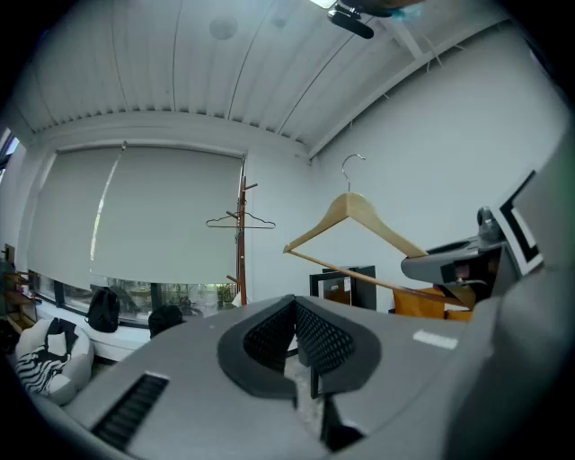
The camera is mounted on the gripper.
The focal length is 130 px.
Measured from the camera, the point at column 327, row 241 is 69.5 inches away.
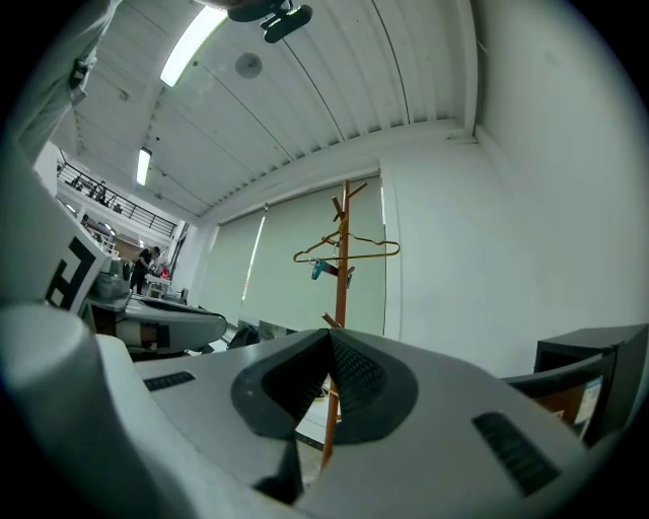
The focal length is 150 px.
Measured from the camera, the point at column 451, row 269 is 31.8 inches away.
